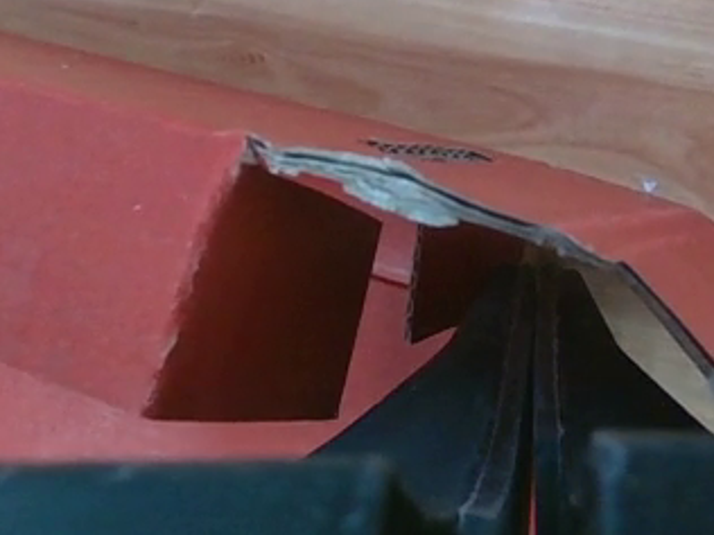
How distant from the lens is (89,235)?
0.083m

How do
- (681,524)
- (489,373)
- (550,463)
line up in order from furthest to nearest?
(489,373) → (550,463) → (681,524)

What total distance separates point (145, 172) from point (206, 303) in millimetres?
12

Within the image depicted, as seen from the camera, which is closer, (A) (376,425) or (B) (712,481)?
(B) (712,481)

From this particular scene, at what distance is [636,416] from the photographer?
8.8 centimetres

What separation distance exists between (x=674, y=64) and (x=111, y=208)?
8.6cm

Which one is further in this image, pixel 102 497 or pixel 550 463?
pixel 550 463

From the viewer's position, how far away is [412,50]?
15.3 cm

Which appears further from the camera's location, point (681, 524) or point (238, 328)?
point (238, 328)

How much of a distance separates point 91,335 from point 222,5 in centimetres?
10.0

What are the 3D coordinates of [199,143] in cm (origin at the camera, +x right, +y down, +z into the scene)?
(-1.2, -1.0, 8.0)

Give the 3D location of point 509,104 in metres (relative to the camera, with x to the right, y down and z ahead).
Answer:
(0.024, -0.025, 0.147)

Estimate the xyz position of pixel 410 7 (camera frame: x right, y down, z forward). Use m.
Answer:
(0.009, -0.041, 0.151)

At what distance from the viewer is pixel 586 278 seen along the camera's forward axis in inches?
5.85

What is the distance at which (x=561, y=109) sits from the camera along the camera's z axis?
0.469 ft

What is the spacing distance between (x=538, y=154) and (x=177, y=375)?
8.3 centimetres

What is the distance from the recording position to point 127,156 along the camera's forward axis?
0.271ft

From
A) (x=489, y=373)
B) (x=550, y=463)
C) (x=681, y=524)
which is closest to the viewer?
(x=681, y=524)

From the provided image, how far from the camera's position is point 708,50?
13.0 centimetres

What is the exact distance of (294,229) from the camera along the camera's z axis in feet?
0.283

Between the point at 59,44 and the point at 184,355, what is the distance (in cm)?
12.4

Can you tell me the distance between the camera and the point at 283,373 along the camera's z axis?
3.58 inches

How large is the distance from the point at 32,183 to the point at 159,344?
0.019 m
